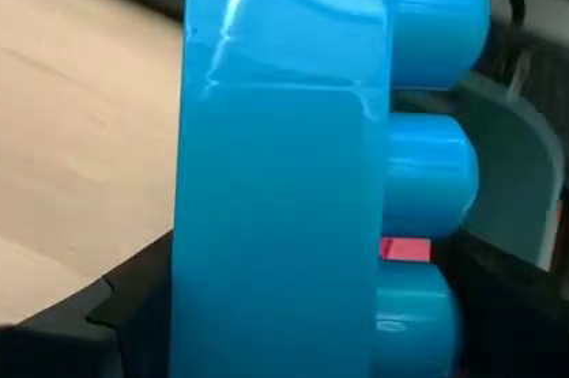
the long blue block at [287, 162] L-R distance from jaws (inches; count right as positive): -0.3
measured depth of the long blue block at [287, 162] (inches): 2.9
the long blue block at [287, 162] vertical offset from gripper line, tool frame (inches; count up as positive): 1.2
